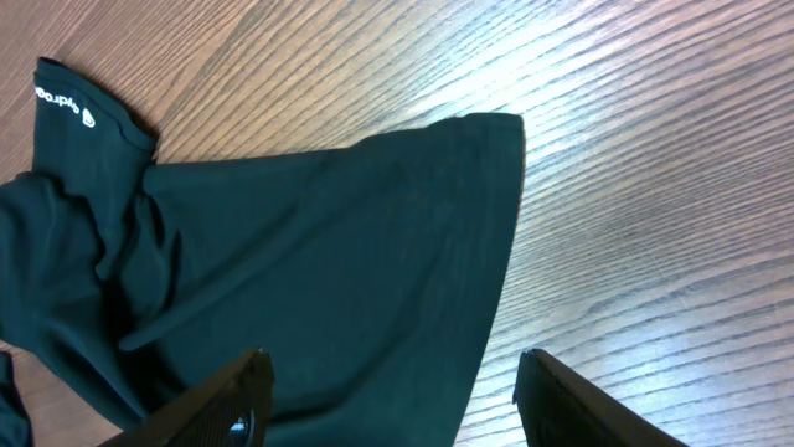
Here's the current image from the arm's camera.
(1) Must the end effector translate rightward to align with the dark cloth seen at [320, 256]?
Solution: No
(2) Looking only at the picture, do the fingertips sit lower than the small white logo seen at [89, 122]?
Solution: Yes
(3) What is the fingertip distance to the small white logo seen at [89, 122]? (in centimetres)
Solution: 41.2 cm
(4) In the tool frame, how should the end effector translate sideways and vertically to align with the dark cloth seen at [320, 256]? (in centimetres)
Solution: 5.8 cm left and 8.2 cm down
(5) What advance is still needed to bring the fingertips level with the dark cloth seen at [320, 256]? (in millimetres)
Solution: 200 mm
